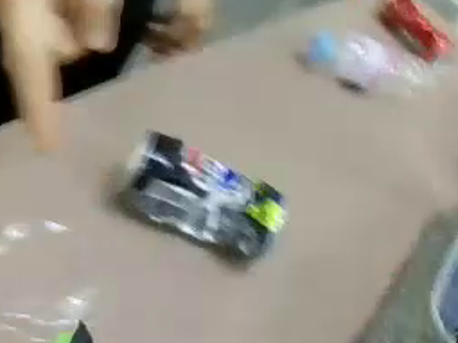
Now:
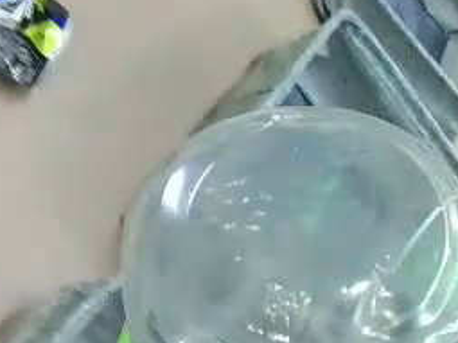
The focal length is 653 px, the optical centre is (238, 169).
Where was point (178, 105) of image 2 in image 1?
[374, 270]
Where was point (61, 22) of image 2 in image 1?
[278, 201]
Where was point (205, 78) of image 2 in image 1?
[391, 246]
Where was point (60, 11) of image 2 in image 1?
[274, 193]
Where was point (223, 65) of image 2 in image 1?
[403, 235]
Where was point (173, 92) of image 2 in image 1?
[367, 260]
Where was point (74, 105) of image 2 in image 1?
[291, 274]
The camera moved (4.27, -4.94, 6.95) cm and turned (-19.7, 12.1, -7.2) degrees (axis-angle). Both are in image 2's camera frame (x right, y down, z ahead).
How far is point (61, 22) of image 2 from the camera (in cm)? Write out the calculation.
Same point in image 1: (278, 201)
Lens distortion: too large to triangulate
Depth by eye ~ 36.3 cm
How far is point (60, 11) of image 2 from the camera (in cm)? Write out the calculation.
Same point in image 1: (274, 193)
Lens distortion: too large to triangulate
Depth by eye ~ 36.6 cm
